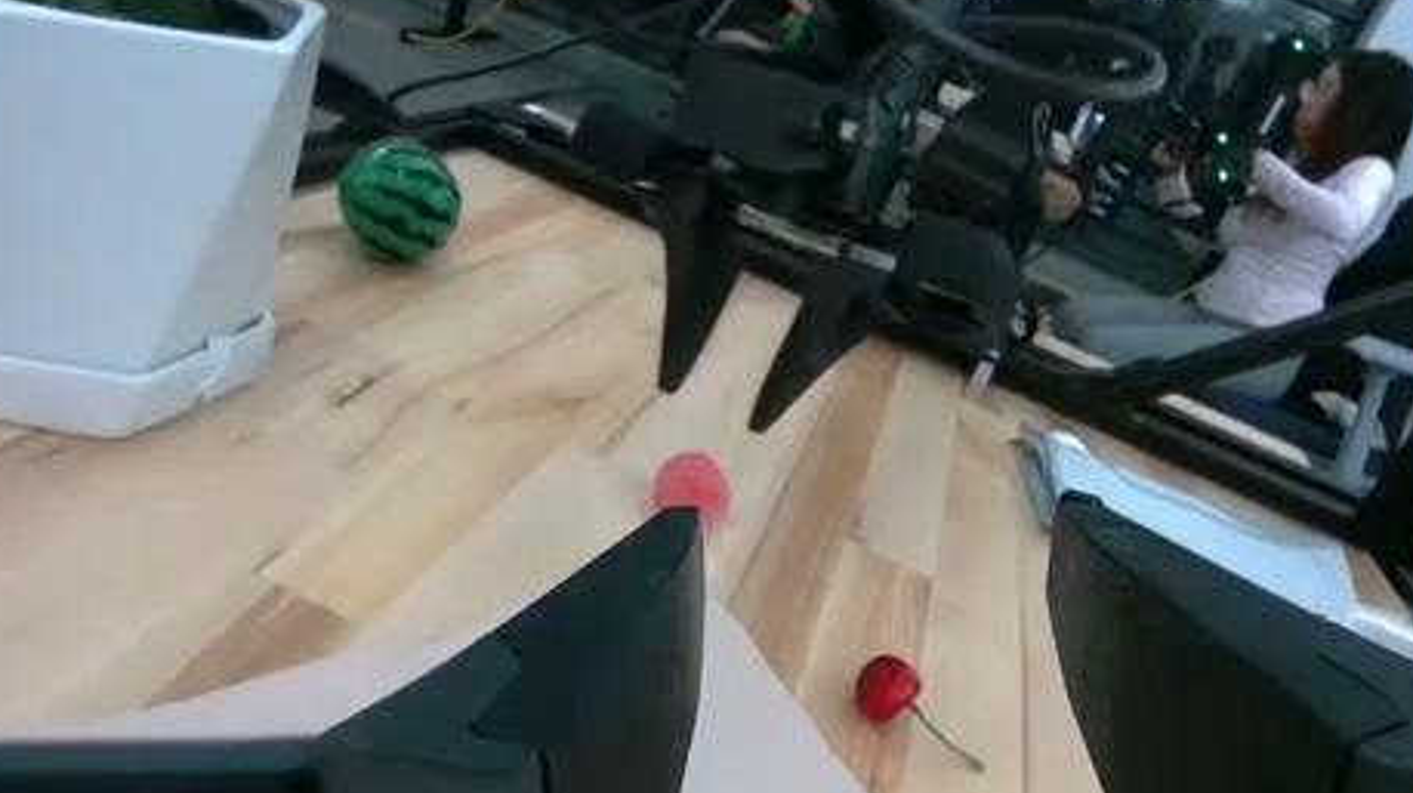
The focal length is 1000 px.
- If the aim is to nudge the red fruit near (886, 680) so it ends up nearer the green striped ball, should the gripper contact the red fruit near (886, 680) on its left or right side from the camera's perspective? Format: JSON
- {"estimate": "right"}
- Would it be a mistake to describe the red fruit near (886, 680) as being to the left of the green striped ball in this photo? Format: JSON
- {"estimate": "yes"}
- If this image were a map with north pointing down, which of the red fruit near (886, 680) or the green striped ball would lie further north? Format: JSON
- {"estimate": "the red fruit"}
